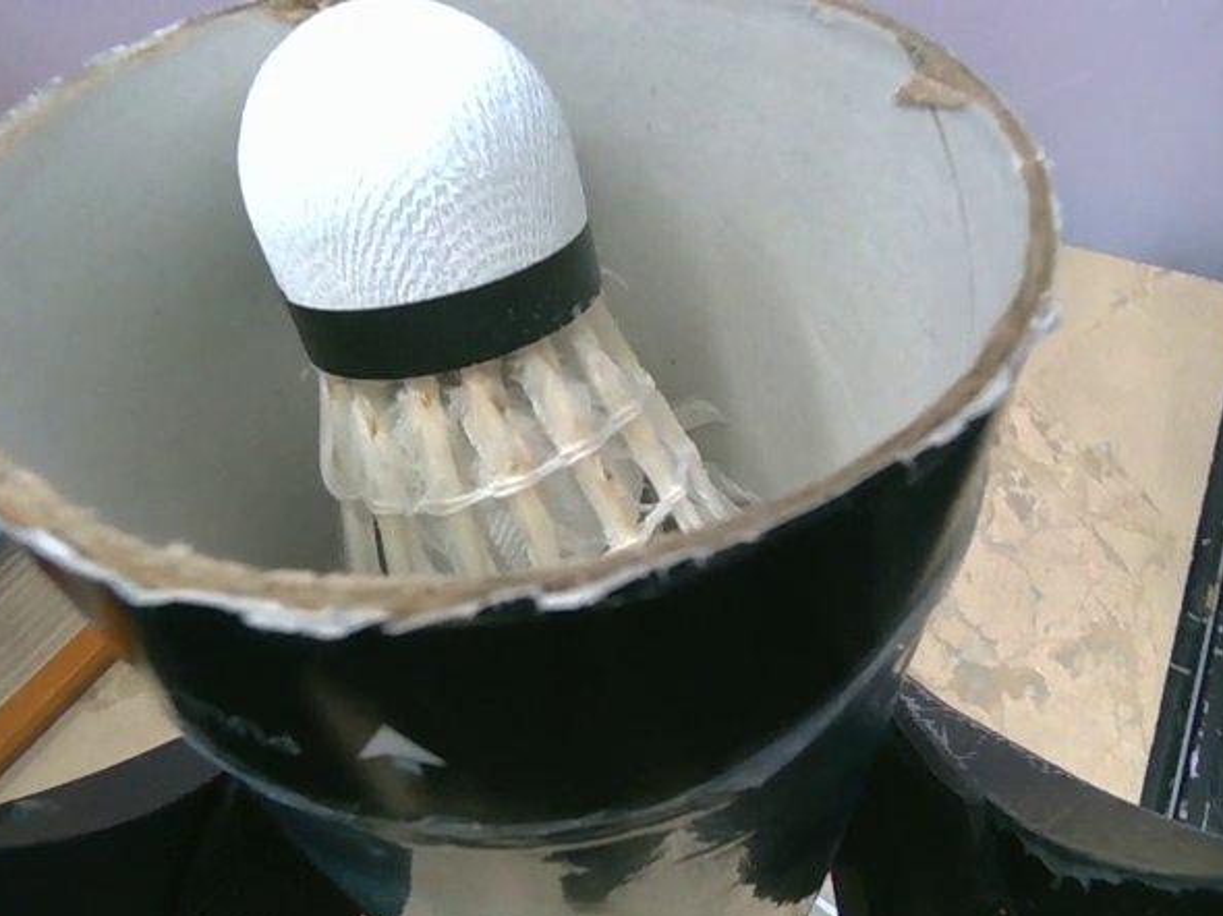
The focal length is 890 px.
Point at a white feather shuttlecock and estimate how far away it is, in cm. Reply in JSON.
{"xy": [510, 461], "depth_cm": 9.5}
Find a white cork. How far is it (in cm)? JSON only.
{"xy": [407, 154], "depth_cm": 8.5}
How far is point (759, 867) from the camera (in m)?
0.086
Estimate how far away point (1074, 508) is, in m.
0.525
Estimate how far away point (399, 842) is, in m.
0.065
